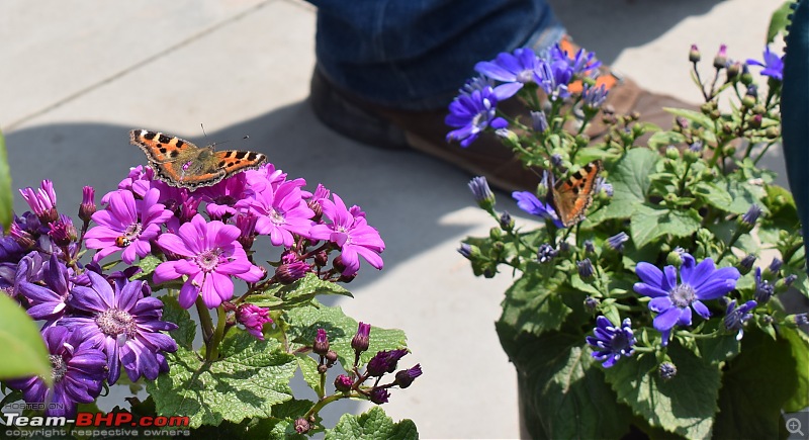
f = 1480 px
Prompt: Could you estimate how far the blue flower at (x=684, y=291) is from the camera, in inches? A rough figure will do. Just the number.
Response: 26

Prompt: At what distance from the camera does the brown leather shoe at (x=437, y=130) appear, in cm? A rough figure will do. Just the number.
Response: 120

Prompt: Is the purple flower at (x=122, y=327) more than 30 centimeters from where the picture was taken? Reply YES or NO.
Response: YES.

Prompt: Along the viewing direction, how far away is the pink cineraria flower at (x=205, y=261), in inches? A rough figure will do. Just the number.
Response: 22

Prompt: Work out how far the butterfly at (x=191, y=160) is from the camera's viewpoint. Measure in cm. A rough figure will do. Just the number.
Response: 59

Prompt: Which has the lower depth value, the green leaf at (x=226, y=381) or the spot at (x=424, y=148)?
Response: green leaf at (x=226, y=381)

